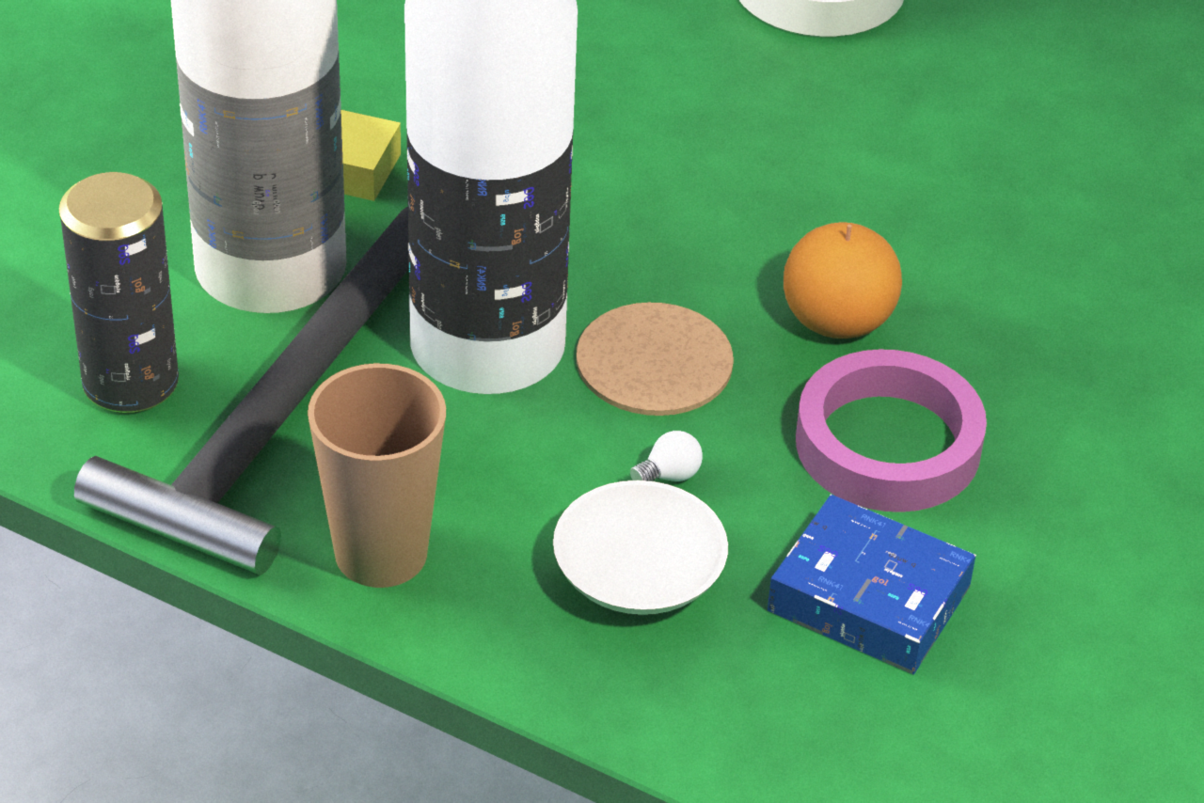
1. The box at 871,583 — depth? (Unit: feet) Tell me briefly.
4.7 feet, roughly.
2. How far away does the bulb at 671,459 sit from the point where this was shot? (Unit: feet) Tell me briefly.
Roughly 4.9 feet.
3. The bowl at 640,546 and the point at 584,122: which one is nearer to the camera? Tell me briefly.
The closer one is the bowl at 640,546.
